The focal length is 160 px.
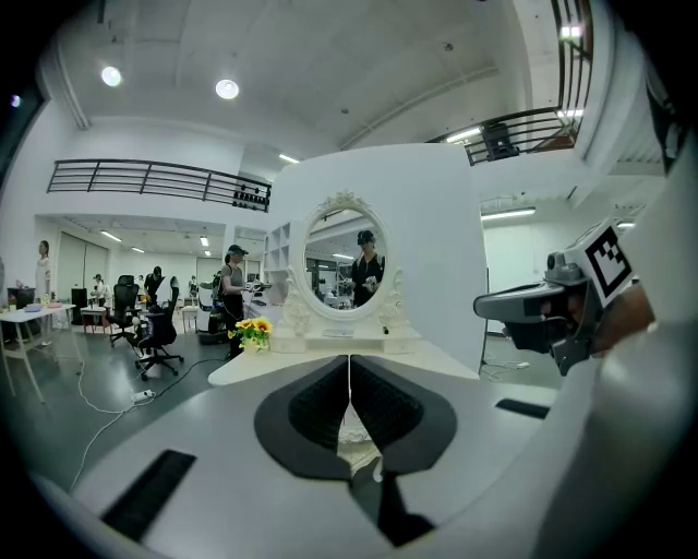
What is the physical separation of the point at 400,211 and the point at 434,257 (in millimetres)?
431

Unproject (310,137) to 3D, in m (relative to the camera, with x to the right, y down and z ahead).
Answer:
(-1.214, -4.511, 4.252)

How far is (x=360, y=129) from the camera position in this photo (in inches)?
170.07

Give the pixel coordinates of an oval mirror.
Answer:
[340,257]

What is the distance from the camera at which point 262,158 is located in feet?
13.076

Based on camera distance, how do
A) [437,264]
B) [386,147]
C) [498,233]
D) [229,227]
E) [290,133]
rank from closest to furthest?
[437,264], [386,147], [498,233], [229,227], [290,133]

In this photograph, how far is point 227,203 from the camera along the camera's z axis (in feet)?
10.117

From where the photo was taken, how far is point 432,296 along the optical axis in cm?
97.0

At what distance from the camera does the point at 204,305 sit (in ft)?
7.213

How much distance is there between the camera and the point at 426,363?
2.014 ft

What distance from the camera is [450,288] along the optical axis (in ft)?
2.997

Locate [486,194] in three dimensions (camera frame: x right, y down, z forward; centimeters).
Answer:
(225.7, -135.3, 204.2)

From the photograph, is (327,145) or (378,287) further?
(327,145)

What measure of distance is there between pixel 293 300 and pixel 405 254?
0.781 m

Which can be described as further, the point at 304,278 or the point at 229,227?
the point at 229,227

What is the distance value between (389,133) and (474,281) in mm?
6016

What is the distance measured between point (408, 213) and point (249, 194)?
13.274 ft

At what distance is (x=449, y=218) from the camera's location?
93.1cm
